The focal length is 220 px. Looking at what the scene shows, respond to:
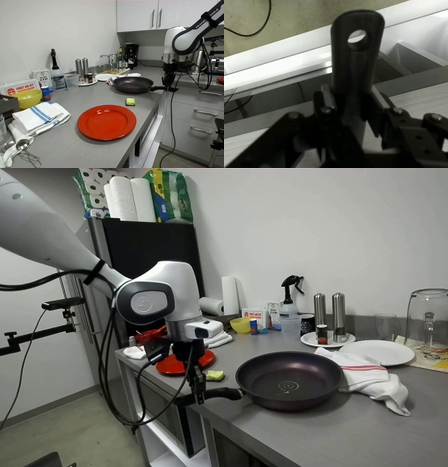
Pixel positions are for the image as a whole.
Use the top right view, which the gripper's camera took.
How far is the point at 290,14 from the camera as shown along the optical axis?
1.107 metres

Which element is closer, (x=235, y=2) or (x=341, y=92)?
(x=341, y=92)

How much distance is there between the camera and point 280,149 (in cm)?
9.5

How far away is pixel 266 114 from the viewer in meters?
0.274

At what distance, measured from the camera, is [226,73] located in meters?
1.077

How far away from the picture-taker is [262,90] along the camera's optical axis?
0.580 meters

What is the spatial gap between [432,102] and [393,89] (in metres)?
0.041

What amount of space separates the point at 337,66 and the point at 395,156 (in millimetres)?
61

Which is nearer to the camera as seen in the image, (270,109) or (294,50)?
(270,109)

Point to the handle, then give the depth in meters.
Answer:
[357, 64], 0.134 meters

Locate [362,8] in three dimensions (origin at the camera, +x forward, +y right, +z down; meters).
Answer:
(1.124, 0.134, -0.385)

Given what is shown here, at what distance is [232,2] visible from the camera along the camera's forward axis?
1060 millimetres

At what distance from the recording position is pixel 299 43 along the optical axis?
1.051m

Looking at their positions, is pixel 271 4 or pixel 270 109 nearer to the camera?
pixel 270 109

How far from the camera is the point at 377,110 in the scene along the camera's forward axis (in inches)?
5.86

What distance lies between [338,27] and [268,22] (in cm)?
109.9

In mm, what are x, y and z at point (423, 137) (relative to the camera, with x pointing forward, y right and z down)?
(104, 38, 24)

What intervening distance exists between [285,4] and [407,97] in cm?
100.2
